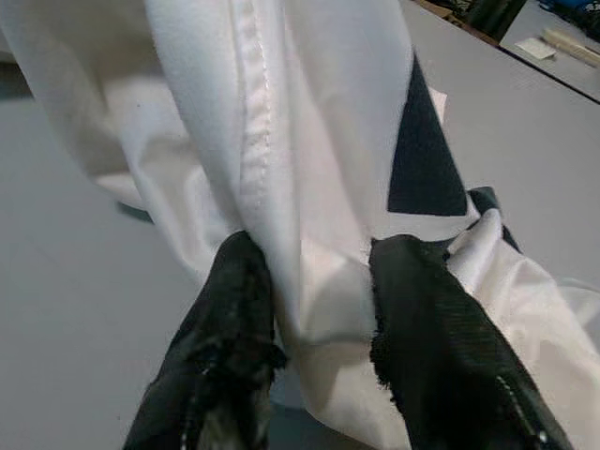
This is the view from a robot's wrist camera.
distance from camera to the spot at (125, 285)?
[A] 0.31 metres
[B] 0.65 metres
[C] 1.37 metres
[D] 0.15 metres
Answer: D
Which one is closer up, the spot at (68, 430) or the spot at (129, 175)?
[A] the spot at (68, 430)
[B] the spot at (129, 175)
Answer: A
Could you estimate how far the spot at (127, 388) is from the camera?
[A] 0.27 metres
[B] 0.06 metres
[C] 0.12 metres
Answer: C
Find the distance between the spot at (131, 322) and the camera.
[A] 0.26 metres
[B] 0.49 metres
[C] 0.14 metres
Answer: C
